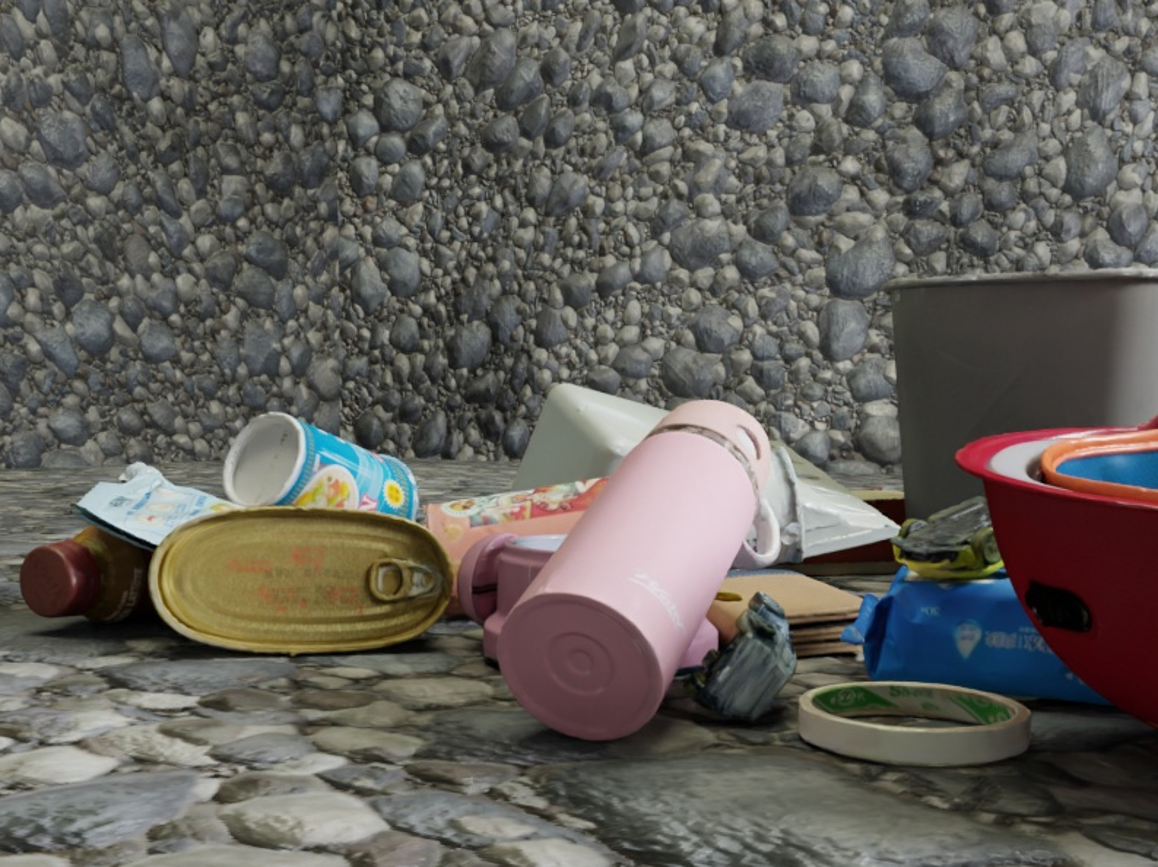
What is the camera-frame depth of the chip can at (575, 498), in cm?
79.1
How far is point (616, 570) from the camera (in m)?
0.534
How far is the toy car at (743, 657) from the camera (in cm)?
56.4
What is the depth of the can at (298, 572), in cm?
68.7
